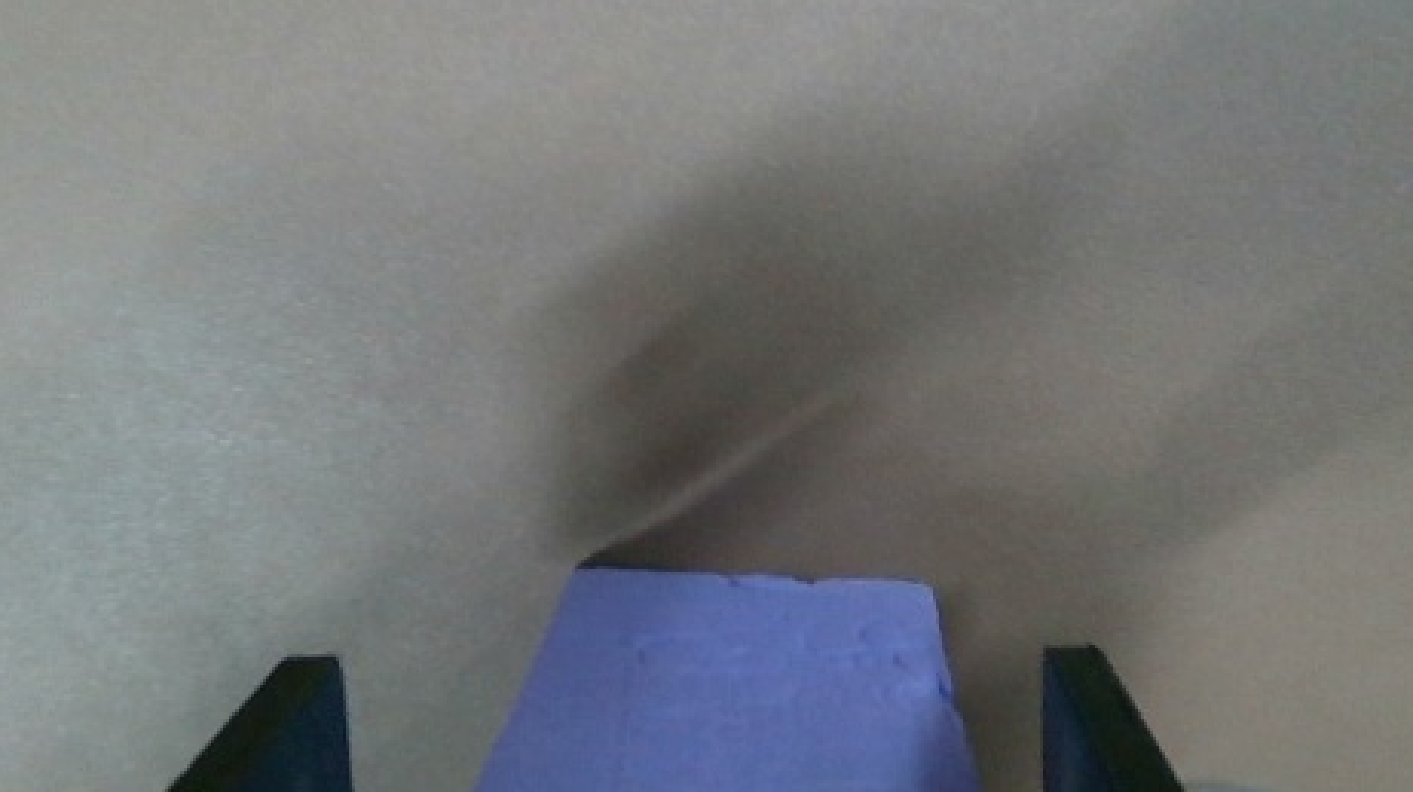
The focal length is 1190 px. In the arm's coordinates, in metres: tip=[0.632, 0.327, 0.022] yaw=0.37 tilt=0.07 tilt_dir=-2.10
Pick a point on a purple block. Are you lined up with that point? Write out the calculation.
Purple block: at (729, 775)
Spot straight below the gripper: (696, 668)
Error right in the picture ≈ 0.006 m
Error up in the picture ≈ -0.001 m
Picture right, in the arm's axes = (cos(yaw), sin(yaw)) = (cos(0.37), sin(0.37)) = (0.932, 0.362)
Picture up, in the arm's axes = (-sin(yaw), cos(yaw)) = (-0.362, 0.932)
Move = error right * picture right + error up * picture up = 0.006 * (0.932, 0.362) + (-0.001) * (-0.362, 0.932) = (0.006, 0.001) m
New position = tip + move = (0.632, 0.327) + (0.006, 0.001) = (0.638, 0.328) m
Length of the move = sqrt(0.006^2 + 0.001^2) = 0.006 m
Lined up (within 0.02 m)? 0.006 < 0.02, so yes
